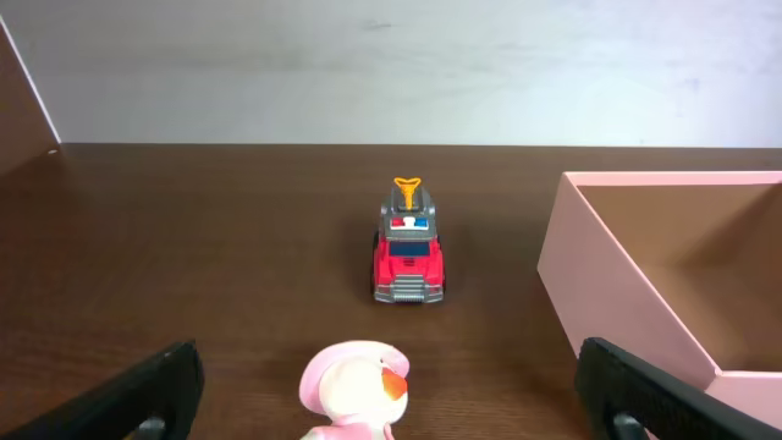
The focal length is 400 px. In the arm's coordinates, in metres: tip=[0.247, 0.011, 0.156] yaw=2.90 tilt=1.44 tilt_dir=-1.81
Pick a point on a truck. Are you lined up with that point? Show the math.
Truck: pixel (409, 251)
Where the gripper would land if lowered vertically: below the picture
Gap right in the picture ≈ 0.015 m
Gap up in the picture ≈ 0.193 m
Picture right, in the arm's axes = (cos(yaw), sin(yaw)) = (cos(2.90), sin(2.90)) = (-0.971, 0.239)
Picture up, in the arm's axes = (-sin(yaw), cos(yaw)) = (-0.239, -0.971)
Move = gap right · picture right + gap up · picture up = 0.015 · (-0.971, 0.239) + 0.193 · (-0.239, -0.971) = (-0.061, -0.184) m
Goal = tip + move = (0.247, 0.011) + (-0.061, -0.184) = (0.186, -0.173) m
Distance to move = √((-0.061)² + (-0.184)²) = 0.194 m
Lined up (within 0.02 m)? 0.194 ≥ 0.02, so no
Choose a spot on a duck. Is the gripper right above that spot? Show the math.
Duck: pixel (354, 389)
Where the gripper would land if lowered vertically: below the picture
Gap right in the picture ≈ -0.021 m
Gap up in the picture ≈ 0.076 m
Picture right, in the arm's axes = (cos(yaw), sin(yaw)) = (cos(2.90), sin(2.90)) = (-0.971, 0.239)
Picture up, in the arm's axes = (-sin(yaw), cos(yaw)) = (-0.239, -0.971)
Move = gap right · picture right + gap up · picture up = -0.021 · (-0.971, 0.239) + 0.076 · (-0.239, -0.971) = (0.002, -0.079) m
Goal = tip + move = (0.247, 0.011) + (0.002, -0.079) = (0.249, -0.068) m
Distance to move = √(0.002² + (-0.079)²) = 0.079 m
Lined up (within 0.02 m)? 0.079 ≥ 0.02, so no
